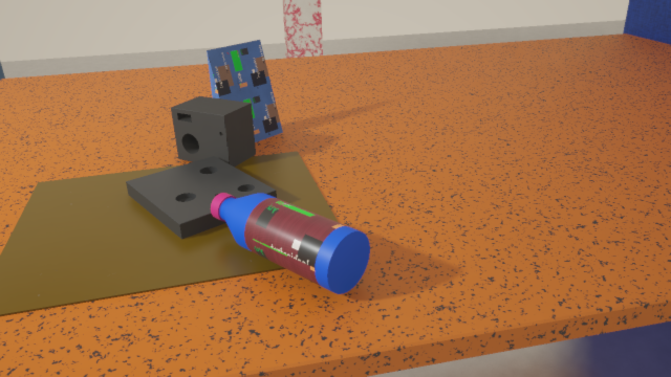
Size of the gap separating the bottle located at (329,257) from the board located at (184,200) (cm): 1.1cm
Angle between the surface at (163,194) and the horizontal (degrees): 0 degrees
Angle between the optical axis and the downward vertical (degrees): 65 degrees
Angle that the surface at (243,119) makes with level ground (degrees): 90 degrees
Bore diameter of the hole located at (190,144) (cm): 3.1cm
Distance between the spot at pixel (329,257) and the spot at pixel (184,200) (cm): 26.5cm
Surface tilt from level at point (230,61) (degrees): 75 degrees
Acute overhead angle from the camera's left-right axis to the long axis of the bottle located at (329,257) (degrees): 41 degrees
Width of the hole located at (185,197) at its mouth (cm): 2.4cm
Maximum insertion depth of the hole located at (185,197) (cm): 0.7cm
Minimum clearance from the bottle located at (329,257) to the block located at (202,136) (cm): 16.6cm
